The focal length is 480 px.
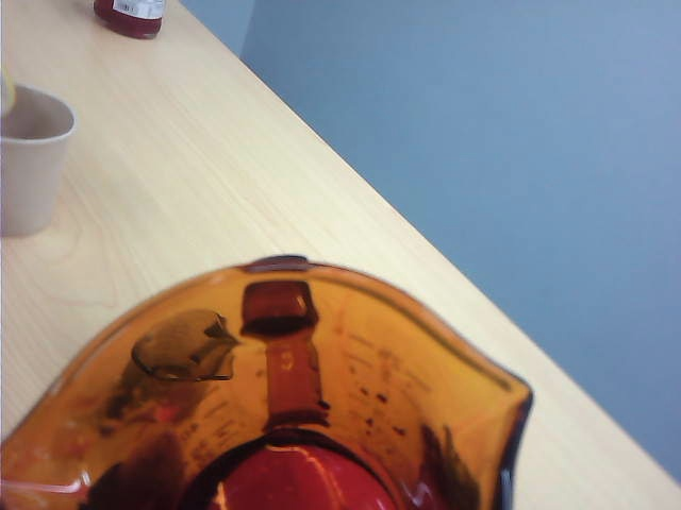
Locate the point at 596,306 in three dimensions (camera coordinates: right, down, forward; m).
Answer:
(0.769, 0.164, 1.497)

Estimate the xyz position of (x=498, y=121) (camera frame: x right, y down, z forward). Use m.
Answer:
(0.483, -0.420, 1.545)

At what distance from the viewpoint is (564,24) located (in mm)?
1342

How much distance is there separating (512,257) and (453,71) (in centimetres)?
65.2

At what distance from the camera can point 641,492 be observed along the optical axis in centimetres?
45.0

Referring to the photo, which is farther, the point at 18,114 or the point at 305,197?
the point at 305,197

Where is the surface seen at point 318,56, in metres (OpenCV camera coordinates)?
(-0.116, -0.819, 2.019)

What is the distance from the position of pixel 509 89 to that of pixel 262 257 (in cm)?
128.9

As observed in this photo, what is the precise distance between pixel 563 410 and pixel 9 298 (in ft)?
1.601

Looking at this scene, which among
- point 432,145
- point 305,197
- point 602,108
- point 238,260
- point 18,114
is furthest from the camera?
point 432,145

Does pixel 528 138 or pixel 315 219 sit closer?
pixel 315 219

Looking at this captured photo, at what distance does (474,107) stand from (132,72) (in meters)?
1.220

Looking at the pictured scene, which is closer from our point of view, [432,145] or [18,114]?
[18,114]

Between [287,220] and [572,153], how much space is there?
1180mm

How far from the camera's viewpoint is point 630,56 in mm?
1248

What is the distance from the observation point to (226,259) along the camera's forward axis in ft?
1.440

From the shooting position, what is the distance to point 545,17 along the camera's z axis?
1371 mm

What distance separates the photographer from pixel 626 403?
152.3 centimetres

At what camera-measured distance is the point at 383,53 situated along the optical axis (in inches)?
70.39

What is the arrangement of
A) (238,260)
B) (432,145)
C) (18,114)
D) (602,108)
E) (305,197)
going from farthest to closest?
(432,145), (602,108), (305,197), (238,260), (18,114)

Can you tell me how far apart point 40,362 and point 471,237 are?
156.6 centimetres

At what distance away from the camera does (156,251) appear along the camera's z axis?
1.351 feet

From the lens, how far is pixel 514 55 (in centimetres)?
146.0
